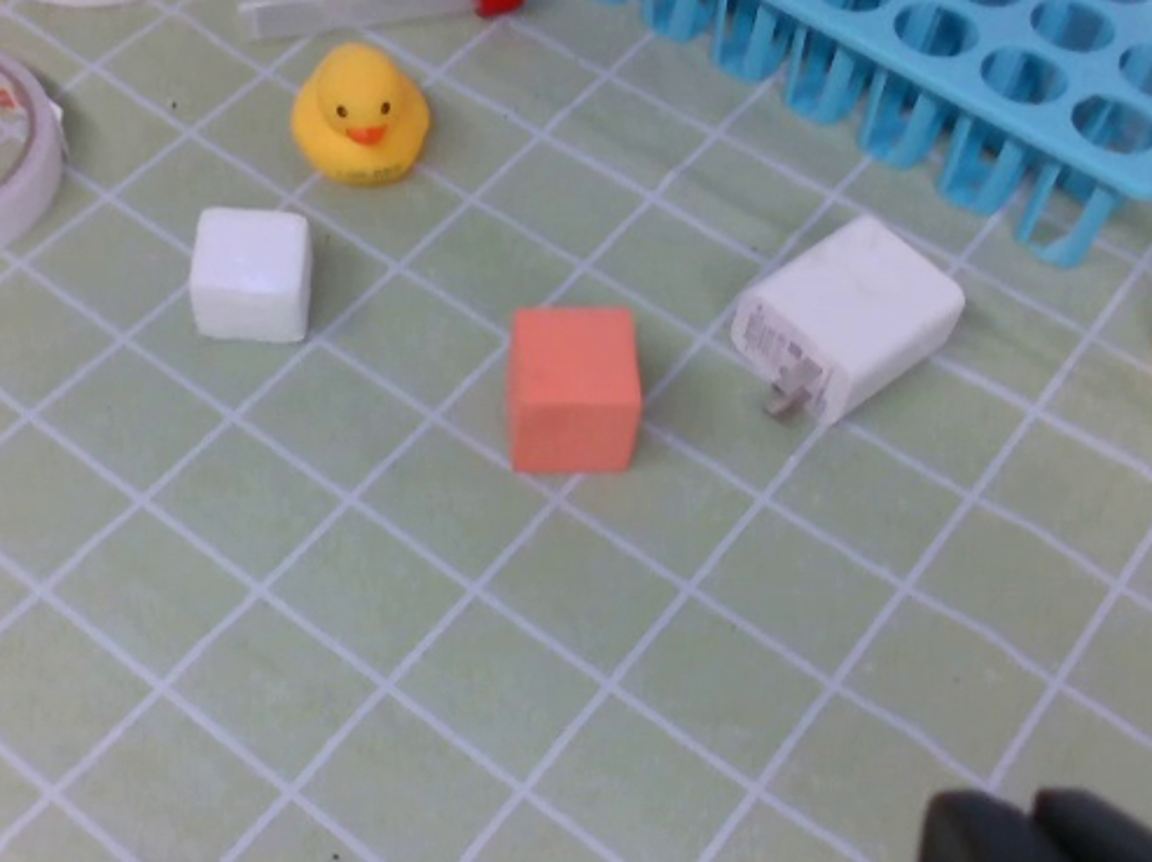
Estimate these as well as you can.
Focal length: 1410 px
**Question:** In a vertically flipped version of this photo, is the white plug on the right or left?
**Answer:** right

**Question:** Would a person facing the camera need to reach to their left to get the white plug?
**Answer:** yes

